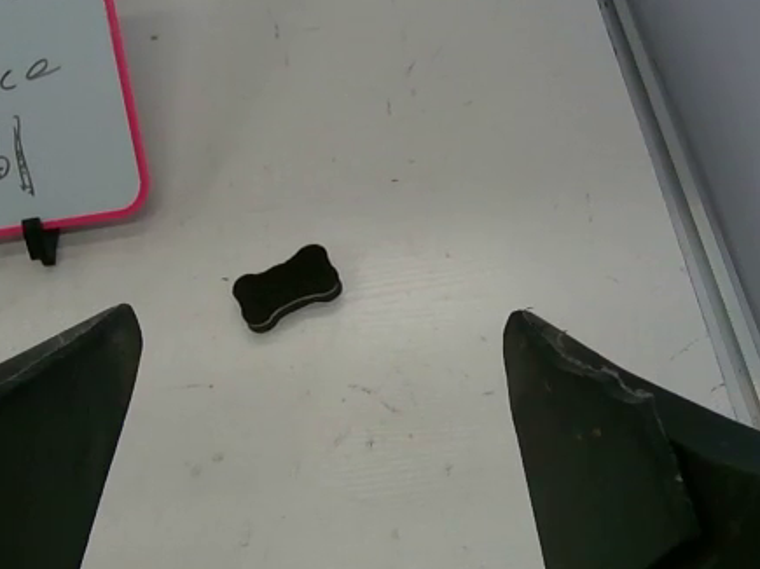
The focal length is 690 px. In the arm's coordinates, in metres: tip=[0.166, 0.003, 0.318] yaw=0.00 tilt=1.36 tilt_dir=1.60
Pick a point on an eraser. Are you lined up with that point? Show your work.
Eraser: at (287, 292)
Where the gripper would land if lowered straight down: (397, 503)
Error right in the image ≈ -0.071 m
Error up in the image ≈ 0.135 m
Image right, in the arm's axes = (cos(yaw), sin(yaw)) = (cos(0.00), sin(0.00)) = (1.000, 0.000)
Image up, in the arm's axes = (-sin(yaw), cos(yaw)) = (0.000, 1.000)
Move = error right × image right + error up × image up = -0.071 × (1.000, 0.000) + 0.135 × (0.000, 1.000) = (-0.071, 0.135) m
Goal = tip + move = (0.166, 0.003) + (-0.071, 0.135) = (0.095, 0.138) m
Length of the move = √((-0.071)² + 0.135²) = 0.153 m
Lined up (within 0.02 m)? 0.153 ≥ 0.02, so no
